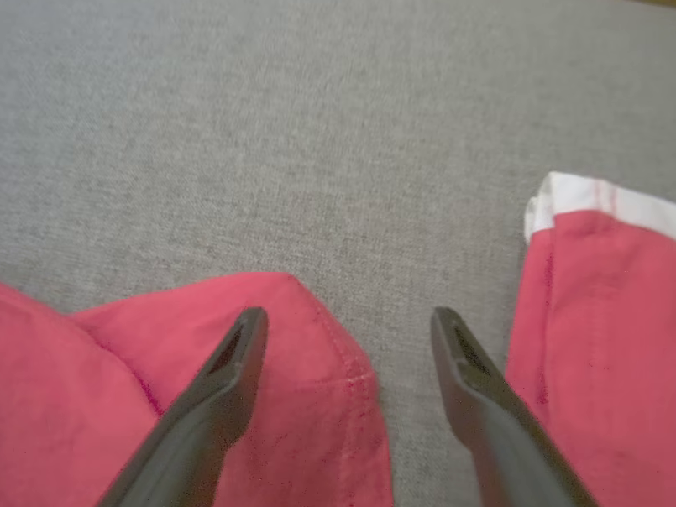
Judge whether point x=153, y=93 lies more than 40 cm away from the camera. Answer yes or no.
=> no
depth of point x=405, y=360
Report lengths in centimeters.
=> 13.7 cm
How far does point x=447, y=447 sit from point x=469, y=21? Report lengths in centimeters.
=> 19.4 cm
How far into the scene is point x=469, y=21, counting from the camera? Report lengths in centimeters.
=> 20.7 cm
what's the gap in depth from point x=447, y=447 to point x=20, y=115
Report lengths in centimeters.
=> 4.5 cm
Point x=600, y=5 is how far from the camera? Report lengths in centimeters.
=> 22.2 cm
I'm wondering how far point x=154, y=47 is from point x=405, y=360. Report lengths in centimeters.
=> 17.2 cm
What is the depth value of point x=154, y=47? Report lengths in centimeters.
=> 18.9 cm
